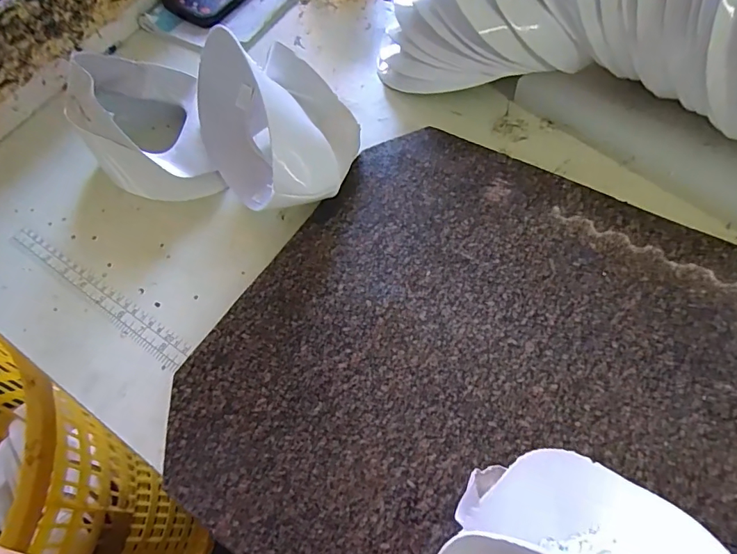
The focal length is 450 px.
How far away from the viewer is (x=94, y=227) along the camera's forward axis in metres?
0.409

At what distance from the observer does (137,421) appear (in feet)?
1.061

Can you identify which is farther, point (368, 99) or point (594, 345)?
point (368, 99)

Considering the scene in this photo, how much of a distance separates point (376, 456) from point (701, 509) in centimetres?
17.9

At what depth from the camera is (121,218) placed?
0.406m

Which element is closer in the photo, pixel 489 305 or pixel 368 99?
pixel 489 305

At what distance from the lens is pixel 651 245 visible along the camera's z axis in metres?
0.319

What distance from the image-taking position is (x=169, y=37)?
0.527 meters

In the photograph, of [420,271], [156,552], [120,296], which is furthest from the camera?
[156,552]

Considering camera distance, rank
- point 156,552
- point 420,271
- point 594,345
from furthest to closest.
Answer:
point 156,552 → point 420,271 → point 594,345

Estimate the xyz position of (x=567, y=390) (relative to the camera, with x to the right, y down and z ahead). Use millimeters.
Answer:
(124, 71, 279)

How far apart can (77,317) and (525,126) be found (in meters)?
0.416

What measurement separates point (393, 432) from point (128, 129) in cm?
38.0

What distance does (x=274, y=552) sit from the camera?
25.5cm

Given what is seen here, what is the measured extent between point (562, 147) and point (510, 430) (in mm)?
250

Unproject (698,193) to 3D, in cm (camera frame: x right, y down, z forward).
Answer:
(25.7, -6.5, 34.9)

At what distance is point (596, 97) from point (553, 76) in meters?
0.041

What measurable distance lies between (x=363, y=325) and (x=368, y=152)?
16.1 centimetres

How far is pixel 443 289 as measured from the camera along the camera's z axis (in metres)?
0.321

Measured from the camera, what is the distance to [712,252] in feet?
1.026

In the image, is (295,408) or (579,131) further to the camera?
(579,131)

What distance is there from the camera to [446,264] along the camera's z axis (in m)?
0.330

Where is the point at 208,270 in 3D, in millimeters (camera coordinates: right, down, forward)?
(-133, -5, 371)
